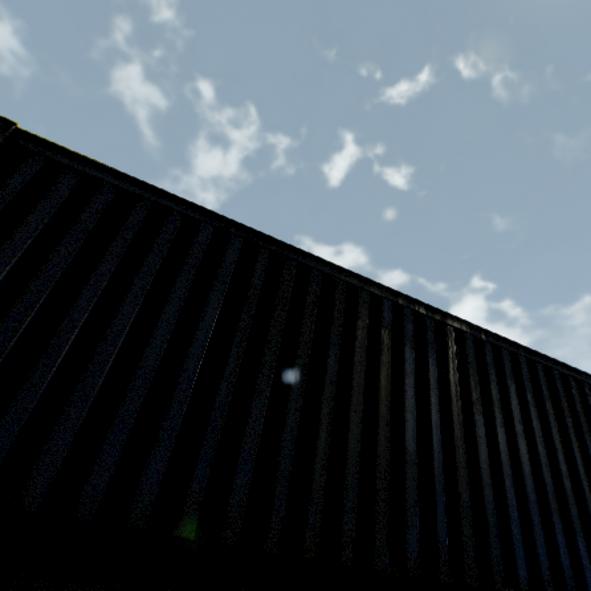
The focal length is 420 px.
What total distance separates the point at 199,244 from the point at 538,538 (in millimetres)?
4277

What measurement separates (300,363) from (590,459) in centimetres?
382

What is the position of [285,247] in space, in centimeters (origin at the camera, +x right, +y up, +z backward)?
(-8, 51, -452)

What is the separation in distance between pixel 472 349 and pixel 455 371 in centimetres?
51

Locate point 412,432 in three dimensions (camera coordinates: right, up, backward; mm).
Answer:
(1123, -1300, -3939)

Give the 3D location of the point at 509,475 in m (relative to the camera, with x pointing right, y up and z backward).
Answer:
(2.19, -1.83, -4.13)

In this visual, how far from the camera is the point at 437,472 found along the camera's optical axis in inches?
150

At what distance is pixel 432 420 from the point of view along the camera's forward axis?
13.5ft

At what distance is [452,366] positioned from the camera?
461 cm

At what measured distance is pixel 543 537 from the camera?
12.9 ft

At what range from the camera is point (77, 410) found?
3.02m

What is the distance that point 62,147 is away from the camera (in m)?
4.07

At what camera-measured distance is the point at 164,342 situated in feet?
11.4

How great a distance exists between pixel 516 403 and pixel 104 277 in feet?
14.6

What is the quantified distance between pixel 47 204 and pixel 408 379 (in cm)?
360

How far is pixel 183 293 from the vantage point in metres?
3.78

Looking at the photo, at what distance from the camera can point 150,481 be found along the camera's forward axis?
2.95 meters
